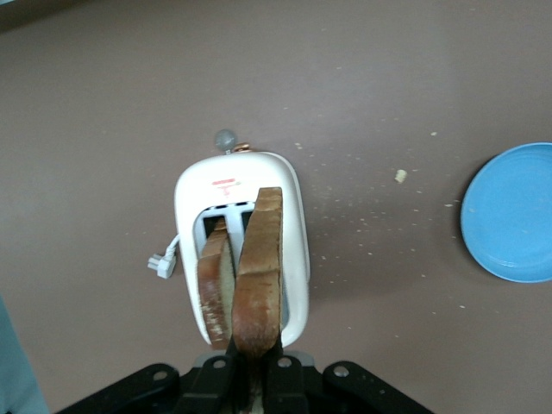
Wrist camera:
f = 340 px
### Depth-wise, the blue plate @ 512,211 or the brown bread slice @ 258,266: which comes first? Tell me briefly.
Pretty sure it's the brown bread slice.

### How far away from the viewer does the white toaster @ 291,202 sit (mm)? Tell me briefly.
The depth is 351 mm.

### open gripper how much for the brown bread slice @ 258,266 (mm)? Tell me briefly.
Best guess: 17 mm.

